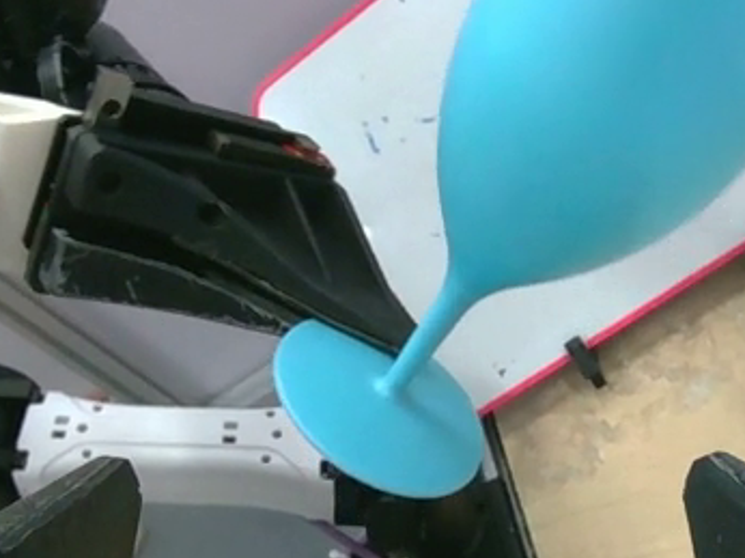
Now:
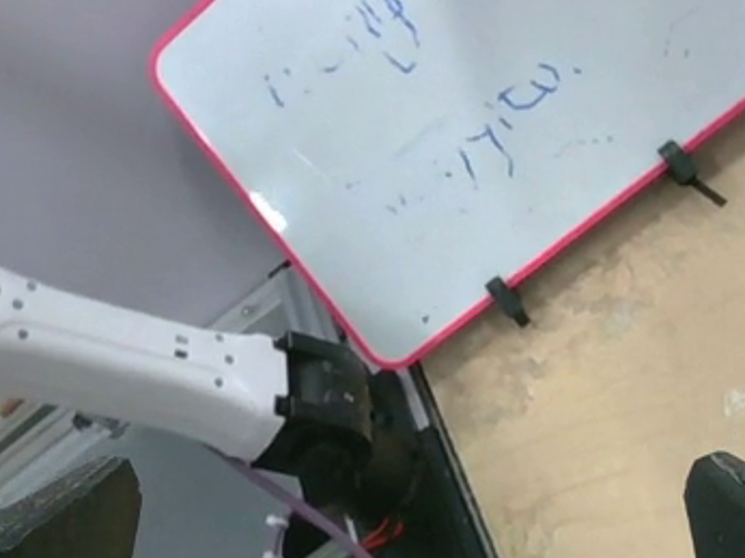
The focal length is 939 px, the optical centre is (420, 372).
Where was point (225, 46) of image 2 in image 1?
[327, 91]
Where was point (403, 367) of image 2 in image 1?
[476, 417]
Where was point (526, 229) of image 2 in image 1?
[610, 291]
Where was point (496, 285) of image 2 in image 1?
[575, 344]
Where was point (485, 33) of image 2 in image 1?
hidden
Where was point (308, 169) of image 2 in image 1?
[399, 216]
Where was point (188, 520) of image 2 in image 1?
[253, 544]
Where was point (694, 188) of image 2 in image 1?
out of view
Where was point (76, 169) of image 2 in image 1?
hidden
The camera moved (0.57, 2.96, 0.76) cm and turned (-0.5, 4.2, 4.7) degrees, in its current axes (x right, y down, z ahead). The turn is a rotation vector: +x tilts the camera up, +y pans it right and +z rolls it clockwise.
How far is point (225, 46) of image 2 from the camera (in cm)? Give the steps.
Match in image 1: (327, 91)
Lens distortion: small
Corrected for the turn = (327, 91) rotated by (0.5, -4.2, -4.7) degrees = (233, 90)
Parallax in y = 90 - 46 = 44 px
Pixels from centre = 90 - 372 = -282 px
Depth = (focal length * move down - pixels from centre * move ahead) / parallax = (939 * 2.96 - (-282) * 0.76) / 44 = (2779.44 - (-214.32)) / 44 = 2993.76 / 44 = 68.0 cm
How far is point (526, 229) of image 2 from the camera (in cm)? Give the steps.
Match in image 1: (610, 291)
Lens distortion: small
Corrected for the turn = (610, 291) rotated by (0.5, -4.2, -4.7) degrees = (532, 271)
Parallax in y = 271 - 229 = 42 px
Pixels from centre = 271 - 372 = -101 px
Depth = (focal length * move down - pixels from centre * move ahead) / parallax = (939 * 2.96 - (-101) * 0.76) / 42 = (2779.44 - (-76.76)) / 42 = 2856.2 / 42 = 68.0 cm
